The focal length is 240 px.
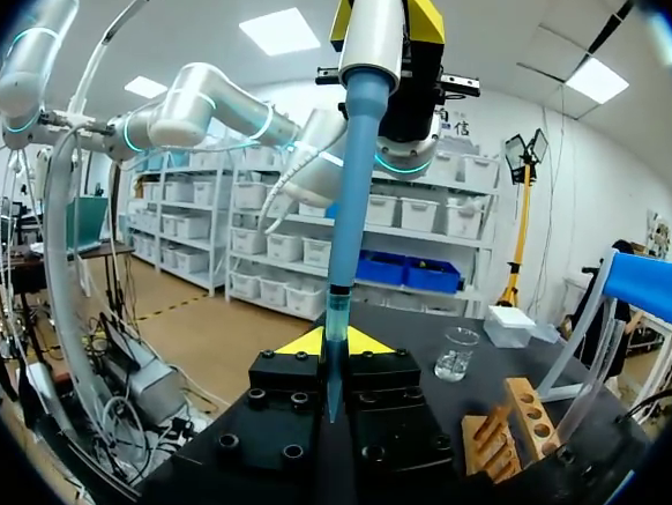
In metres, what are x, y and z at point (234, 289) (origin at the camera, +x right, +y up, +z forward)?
(-1.007, -0.377, 2.275)

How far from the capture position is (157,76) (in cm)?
197.4

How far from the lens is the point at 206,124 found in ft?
1.332

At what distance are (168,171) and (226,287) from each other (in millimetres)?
1763

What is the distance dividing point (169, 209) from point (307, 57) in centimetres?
271.4

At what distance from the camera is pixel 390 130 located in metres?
0.224

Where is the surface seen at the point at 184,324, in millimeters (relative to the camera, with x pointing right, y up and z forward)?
(-1259, -612, 1685)

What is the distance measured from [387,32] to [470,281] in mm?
2474

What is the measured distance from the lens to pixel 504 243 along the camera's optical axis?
1.993m

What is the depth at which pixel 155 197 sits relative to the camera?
2674 mm

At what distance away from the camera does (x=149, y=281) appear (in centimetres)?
231.1

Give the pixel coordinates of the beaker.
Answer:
(456,354)

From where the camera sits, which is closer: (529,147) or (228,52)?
(529,147)

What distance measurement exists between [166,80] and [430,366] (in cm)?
401.9

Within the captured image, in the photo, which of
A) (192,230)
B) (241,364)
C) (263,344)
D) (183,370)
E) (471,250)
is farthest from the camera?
(192,230)

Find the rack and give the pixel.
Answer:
(505,428)

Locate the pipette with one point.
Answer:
[373, 27]

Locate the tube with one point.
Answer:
(334, 314)

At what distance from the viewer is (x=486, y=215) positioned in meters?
1.900

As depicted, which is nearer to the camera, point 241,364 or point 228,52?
point 241,364

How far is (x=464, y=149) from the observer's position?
6.579 ft
